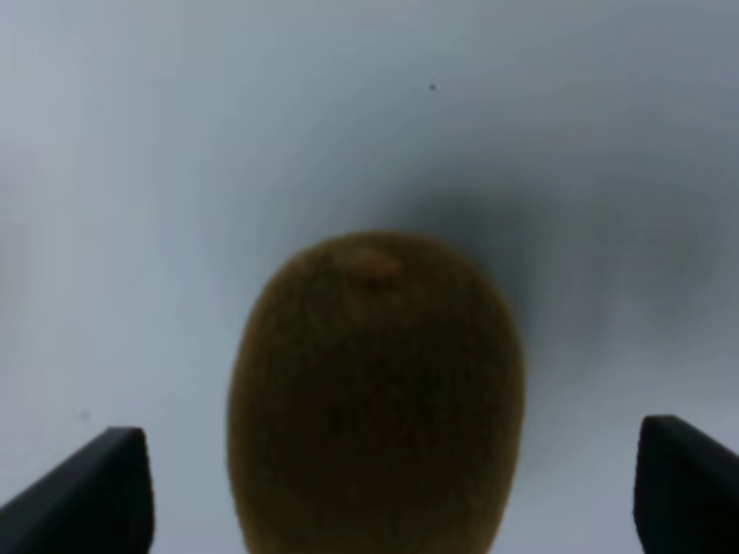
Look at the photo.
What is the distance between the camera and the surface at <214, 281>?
~161 mm
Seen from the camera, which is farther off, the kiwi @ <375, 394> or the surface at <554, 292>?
The surface at <554, 292>
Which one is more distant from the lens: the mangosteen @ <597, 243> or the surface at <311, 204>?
Can't see any mangosteen
